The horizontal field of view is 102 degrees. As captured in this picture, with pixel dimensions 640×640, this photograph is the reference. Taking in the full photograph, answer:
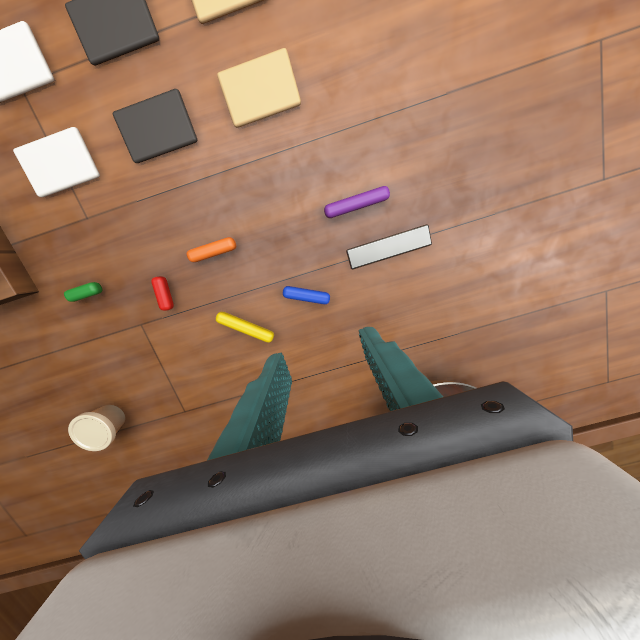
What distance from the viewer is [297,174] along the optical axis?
1.129ft

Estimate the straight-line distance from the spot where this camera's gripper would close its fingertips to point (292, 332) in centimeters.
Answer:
22.1

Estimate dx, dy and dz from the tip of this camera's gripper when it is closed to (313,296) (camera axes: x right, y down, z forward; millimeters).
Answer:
(-12, -59, 184)

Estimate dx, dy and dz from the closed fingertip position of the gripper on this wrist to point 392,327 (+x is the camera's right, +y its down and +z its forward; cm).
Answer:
(11.0, -1.4, 21.6)

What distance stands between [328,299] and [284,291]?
6.4 centimetres

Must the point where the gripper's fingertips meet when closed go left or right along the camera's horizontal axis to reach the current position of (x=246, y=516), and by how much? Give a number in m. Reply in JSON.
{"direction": "left", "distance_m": 0.019}

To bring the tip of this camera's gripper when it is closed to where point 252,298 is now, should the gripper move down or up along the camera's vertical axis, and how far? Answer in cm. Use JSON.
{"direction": "up", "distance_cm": 5.8}

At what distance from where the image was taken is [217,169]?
0.342 m

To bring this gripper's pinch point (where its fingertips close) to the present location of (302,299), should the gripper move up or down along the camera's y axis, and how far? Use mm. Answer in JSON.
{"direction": "up", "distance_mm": 55}

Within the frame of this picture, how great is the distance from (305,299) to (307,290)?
0.013 m

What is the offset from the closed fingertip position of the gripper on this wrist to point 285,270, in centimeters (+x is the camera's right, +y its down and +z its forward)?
(-5.4, -9.8, 19.2)

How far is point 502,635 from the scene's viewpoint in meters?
0.029

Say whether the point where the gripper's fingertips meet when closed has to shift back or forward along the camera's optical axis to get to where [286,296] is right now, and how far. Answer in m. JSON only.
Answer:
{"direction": "forward", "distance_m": 0.184}

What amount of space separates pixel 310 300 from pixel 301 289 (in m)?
0.020

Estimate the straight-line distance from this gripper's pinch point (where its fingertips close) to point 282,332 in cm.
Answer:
22.5

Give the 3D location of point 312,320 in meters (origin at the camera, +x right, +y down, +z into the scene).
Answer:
(-0.012, 0.001, 0.396)

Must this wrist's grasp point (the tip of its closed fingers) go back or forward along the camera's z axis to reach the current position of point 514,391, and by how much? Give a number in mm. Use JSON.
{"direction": "back", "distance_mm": 120}

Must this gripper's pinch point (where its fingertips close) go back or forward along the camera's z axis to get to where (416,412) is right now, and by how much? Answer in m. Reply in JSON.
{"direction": "back", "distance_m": 0.116}

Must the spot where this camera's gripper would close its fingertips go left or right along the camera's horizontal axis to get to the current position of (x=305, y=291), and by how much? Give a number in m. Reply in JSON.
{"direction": "left", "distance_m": 0.024}

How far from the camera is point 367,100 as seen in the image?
324 millimetres
